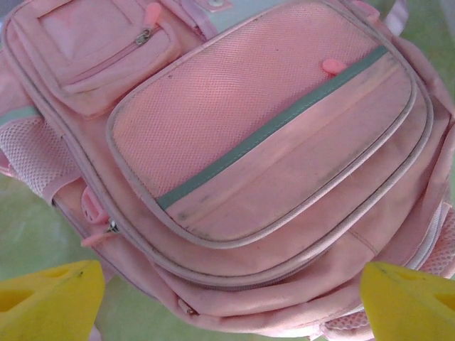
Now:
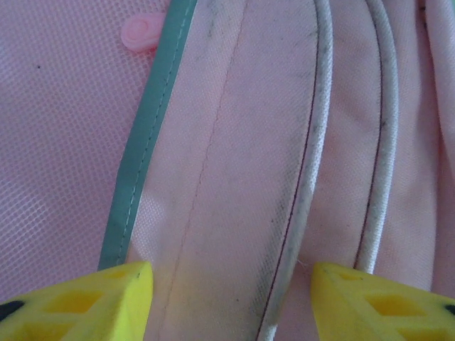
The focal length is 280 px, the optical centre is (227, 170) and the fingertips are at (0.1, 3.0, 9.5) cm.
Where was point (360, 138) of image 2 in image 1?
[397, 155]
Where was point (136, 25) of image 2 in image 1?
[332, 62]
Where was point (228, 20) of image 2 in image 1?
[372, 83]
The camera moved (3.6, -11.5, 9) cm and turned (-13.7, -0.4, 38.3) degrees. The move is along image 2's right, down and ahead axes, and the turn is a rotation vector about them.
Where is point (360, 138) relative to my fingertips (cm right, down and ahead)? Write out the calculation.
Match in image 1: (397, 155)
Lens distortion: small
With the camera's turn undone = (397, 155) rotated by (13.7, 0.4, -38.3) degrees = (342, -25)
Parallax in y = -25 - 138 = -163 px
Pixels from centre = -25 - 170 = -195 px
Depth = (focal length * move down - pixels from centre * move ahead) / parallax = (280 * (-11.5) - (-195) * 9) / (-163) = (-3220 - (-1755)) / (-163) = -1465 / (-163) = 9.0 cm
Right of the camera = (x - centre x) * depth / focal length = (360 - 227) * 9.0 / 280 = 4.3 cm
Down from the camera = (y - centre y) * depth / focal length = (138 - 170) * 9.0 / 280 = -1.0 cm
Offset = (right, down, depth) - fingertips = (4.3, -1.0, 9.0) - (0.1, 3.0, 9.5) = (4.2, -4.0, -0.5) cm
If I closed now, would that point be between the fingertips? no
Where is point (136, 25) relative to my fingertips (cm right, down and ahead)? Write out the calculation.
Match in image 1: (332, 62)
Lens distortion: small
With the camera's turn undone = (332, 62) rotated by (13.7, 0.4, -38.3) degrees = (223, -73)
Parallax in y = -73 - 25 = -98 px
Pixels from centre = -73 - 170 = -243 px
Depth = (focal length * move down - pixels from centre * move ahead) / parallax = (280 * (-11.5) - (-243) * 9) / (-98) = (-3220 - (-2187)) / (-98) = -1033 / (-98) = 10.5 cm
Right of the camera = (x - centre x) * depth / focal length = (136 - 227) * 10.5 / 280 = -3.4 cm
Down from the camera = (y - centre y) * depth / focal length = (25 - 170) * 10.5 / 280 = -5.4 cm
Offset = (right, down, depth) - fingertips = (-3.4, -5.4, 10.5) - (0.1, 3.0, 9.5) = (-3.5, -8.4, 1.0) cm
If I closed now, would that point be between the fingertips? no
